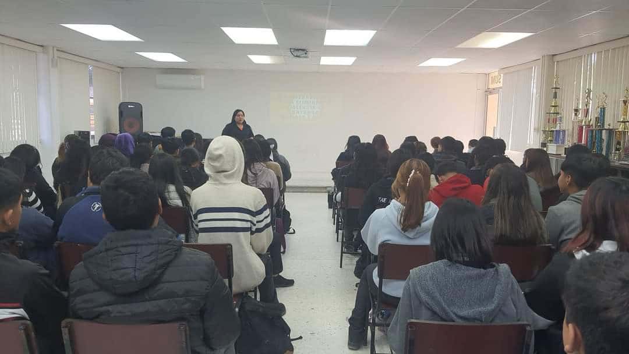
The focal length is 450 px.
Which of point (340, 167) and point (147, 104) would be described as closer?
point (340, 167)

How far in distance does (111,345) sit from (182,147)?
4453 mm

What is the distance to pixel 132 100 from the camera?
34.3ft

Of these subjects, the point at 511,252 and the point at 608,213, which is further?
the point at 511,252

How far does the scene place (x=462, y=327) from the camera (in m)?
1.48

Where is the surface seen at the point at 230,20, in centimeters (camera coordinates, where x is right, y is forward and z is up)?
(-95, 512, 177)

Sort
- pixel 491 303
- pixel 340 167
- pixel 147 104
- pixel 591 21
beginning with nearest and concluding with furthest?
1. pixel 491 303
2. pixel 591 21
3. pixel 340 167
4. pixel 147 104

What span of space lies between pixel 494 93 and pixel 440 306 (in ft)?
31.8

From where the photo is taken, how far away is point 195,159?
4238 mm

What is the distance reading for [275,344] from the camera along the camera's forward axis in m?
2.42

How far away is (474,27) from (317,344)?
4.09 m

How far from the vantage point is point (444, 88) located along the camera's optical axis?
10.6 m

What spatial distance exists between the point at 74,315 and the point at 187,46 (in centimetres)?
620

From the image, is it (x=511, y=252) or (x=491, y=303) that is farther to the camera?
(x=511, y=252)

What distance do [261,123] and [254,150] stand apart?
638cm

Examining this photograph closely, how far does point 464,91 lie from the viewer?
34.7 ft

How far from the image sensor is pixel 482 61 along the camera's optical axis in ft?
27.2

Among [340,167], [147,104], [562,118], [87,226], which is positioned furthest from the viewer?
[147,104]

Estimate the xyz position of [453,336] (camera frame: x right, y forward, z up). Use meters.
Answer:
(0.46, 1.50, -0.53)

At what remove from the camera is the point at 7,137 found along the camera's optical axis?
21.7 ft

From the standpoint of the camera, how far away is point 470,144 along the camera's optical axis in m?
7.18

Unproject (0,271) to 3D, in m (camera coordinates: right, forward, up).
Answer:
(-0.99, 1.43, -0.30)

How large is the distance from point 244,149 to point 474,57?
209 inches
